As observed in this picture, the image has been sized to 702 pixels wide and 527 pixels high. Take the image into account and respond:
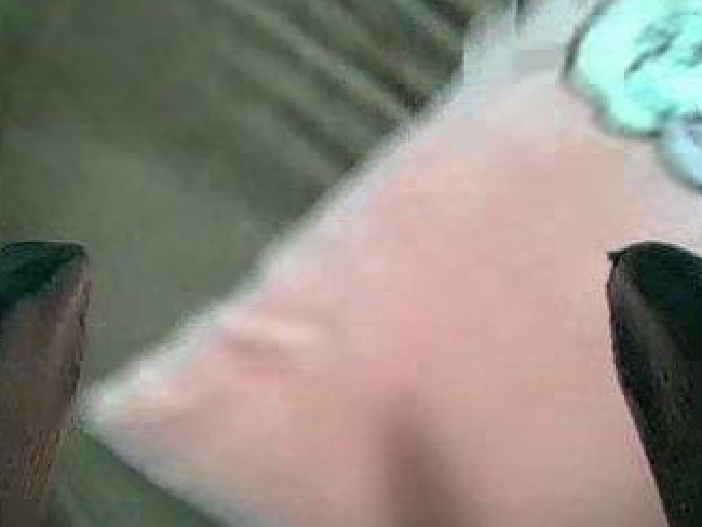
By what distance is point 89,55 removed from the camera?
16.33 inches

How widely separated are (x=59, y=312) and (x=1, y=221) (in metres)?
0.30

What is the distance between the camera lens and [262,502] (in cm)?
29.9

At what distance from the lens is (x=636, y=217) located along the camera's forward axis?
269mm

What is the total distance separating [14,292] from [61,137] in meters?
0.34

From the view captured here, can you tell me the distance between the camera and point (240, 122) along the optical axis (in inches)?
16.74

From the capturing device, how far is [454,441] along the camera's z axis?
0.27 metres

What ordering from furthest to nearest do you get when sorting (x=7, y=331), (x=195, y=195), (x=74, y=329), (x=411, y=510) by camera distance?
(x=195, y=195) → (x=411, y=510) → (x=74, y=329) → (x=7, y=331)

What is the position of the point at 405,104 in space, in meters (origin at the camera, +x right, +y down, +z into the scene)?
(0.028, -0.084, 0.468)

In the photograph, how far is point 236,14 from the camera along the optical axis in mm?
439

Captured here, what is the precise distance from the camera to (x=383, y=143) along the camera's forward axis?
0.46 metres

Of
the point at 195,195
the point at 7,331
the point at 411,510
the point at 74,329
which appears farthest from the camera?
the point at 195,195

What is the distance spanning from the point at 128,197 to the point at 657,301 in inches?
12.47

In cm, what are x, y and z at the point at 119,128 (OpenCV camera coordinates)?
(-10.7, -6.2, 40.1)

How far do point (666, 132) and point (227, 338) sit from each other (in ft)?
0.53

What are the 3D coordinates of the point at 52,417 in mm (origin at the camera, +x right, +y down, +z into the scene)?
(-32, 17, 95)

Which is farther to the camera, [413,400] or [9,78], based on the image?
[9,78]

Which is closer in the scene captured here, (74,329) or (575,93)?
(74,329)

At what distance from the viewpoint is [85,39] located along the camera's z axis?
418mm

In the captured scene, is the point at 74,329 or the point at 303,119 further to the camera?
the point at 303,119

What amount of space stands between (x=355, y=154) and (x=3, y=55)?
182 millimetres

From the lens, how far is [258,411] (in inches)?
11.95

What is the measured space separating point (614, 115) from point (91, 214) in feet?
0.70
